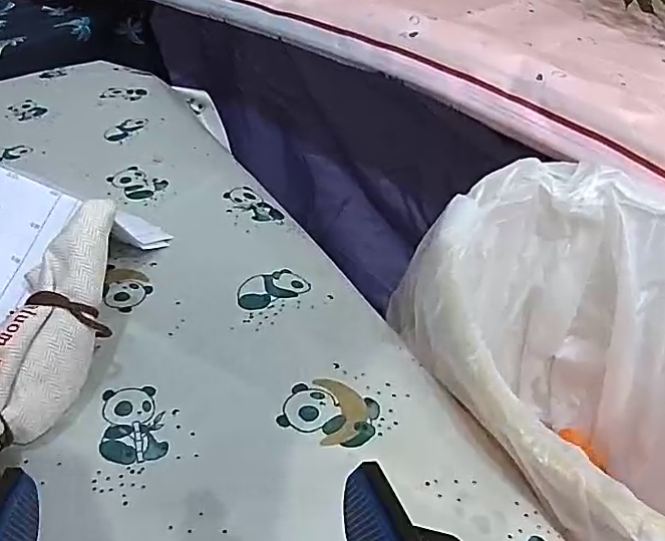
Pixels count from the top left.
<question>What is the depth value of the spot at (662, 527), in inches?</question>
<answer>about 7.0 in</answer>
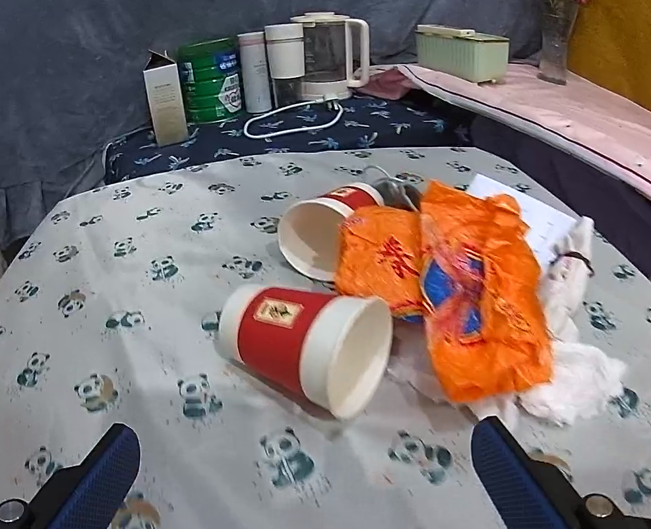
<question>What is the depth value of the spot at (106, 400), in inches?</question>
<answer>about 9.0 in</answer>
